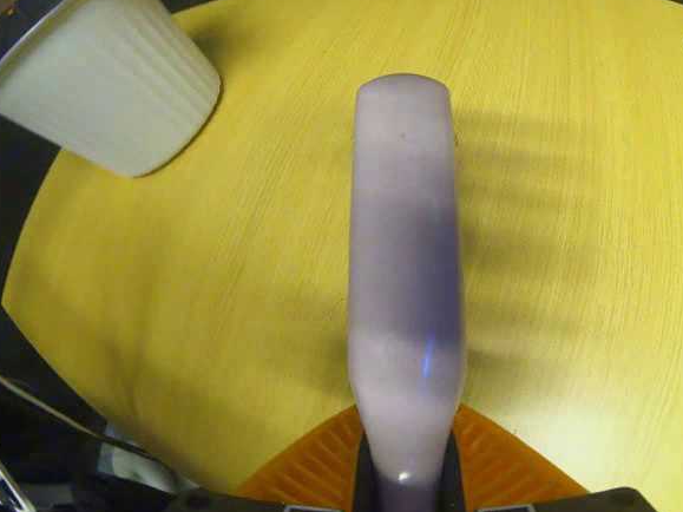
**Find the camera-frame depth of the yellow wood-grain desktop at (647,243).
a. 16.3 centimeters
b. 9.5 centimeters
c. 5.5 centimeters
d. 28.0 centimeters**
a. 16.3 centimeters

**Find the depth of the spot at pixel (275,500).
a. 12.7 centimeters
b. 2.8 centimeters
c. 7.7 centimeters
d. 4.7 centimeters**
c. 7.7 centimeters

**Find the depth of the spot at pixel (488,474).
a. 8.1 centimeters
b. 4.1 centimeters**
a. 8.1 centimeters

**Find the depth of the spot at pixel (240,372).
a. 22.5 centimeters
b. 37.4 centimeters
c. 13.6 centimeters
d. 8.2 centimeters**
a. 22.5 centimeters

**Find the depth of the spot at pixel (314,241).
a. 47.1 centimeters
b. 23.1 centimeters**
b. 23.1 centimeters

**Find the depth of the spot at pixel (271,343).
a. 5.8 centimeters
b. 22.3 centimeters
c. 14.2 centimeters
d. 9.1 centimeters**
b. 22.3 centimeters

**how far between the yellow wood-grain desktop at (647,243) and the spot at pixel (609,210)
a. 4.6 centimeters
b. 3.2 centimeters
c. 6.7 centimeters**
b. 3.2 centimeters

